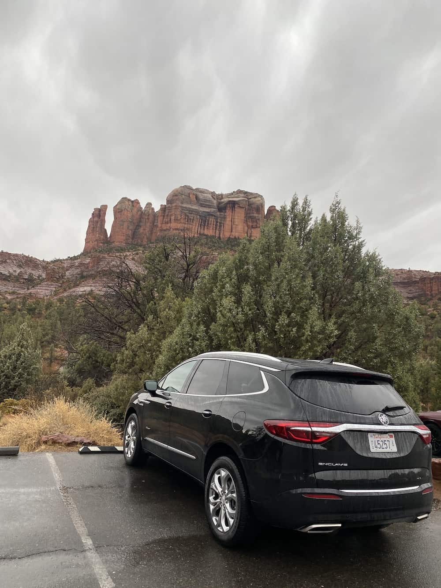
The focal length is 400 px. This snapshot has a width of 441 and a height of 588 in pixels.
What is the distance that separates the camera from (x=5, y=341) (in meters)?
34.8

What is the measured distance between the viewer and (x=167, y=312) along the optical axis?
58.5ft

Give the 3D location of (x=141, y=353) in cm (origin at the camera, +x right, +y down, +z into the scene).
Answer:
(-334, 255, 1703)

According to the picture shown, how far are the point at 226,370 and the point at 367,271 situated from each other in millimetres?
10845

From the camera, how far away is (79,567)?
2955mm

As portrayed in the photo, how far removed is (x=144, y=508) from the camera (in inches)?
167

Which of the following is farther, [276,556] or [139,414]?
[139,414]

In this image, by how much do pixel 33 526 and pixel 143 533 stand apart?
3.27ft

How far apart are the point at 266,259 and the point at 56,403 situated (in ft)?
27.4

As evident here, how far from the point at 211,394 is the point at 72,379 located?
24.3 m

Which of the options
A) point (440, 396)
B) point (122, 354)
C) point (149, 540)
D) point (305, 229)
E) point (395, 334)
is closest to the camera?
point (149, 540)

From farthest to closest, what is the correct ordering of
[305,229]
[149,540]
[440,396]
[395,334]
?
1. [440,396]
2. [305,229]
3. [395,334]
4. [149,540]

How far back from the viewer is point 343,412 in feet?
10.9

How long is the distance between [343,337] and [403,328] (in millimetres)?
1935

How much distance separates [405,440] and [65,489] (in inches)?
150

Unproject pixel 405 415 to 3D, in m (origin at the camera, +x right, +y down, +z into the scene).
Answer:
(1.67, 1.10, 3.62)

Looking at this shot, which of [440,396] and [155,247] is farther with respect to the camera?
[155,247]

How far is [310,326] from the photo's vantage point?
11422 millimetres

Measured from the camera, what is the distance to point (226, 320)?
41.3ft

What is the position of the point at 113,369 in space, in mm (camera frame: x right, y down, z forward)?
(-5878, 4162, 22141)

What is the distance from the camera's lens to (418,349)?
13.1 metres

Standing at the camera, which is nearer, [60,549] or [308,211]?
[60,549]

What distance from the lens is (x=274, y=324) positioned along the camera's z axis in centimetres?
1196
